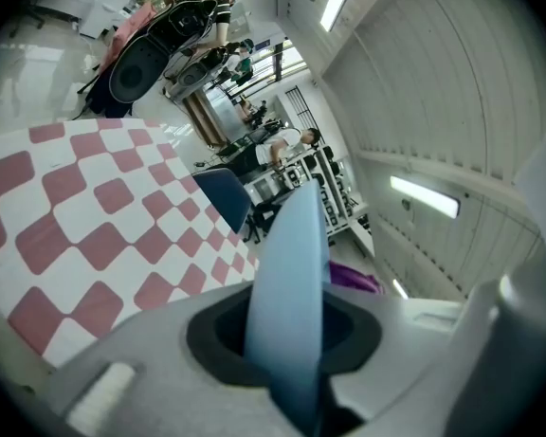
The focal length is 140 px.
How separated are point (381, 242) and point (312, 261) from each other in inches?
186.41

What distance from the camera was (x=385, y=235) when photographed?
3.222 meters

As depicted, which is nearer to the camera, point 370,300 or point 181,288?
point 370,300

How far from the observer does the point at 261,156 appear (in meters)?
1.552

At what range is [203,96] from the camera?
233.8 centimetres

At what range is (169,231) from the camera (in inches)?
12.94

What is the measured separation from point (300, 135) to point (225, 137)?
6.202ft

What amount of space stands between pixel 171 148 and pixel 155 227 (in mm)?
324

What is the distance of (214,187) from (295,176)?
7.603ft

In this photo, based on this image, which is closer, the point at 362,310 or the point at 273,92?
the point at 362,310

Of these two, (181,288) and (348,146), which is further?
(348,146)

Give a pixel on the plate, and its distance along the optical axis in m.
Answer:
(291, 300), 0.078 m

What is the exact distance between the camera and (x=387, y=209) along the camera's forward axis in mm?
2817

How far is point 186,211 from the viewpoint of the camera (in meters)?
0.410

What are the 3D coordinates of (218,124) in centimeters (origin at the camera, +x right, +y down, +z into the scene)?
(-117.3, -198.8, 259.1)

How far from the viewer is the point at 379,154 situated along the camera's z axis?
86.05 inches

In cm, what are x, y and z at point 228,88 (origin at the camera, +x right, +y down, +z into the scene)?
(-155.0, -445.5, 373.3)

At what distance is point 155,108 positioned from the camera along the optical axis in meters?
1.287
